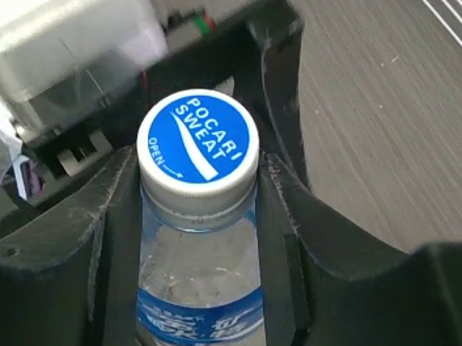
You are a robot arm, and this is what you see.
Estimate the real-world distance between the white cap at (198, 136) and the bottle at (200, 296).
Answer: 2.2 in
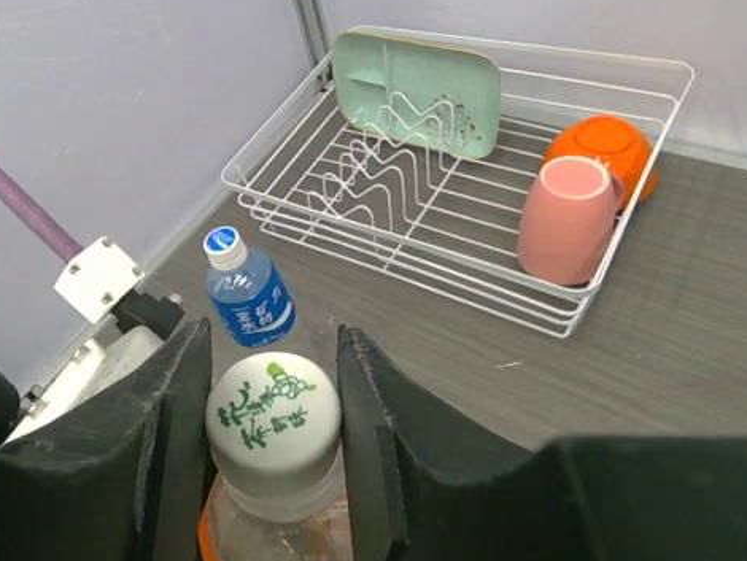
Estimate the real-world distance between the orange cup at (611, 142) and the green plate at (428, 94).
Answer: 8.2 in
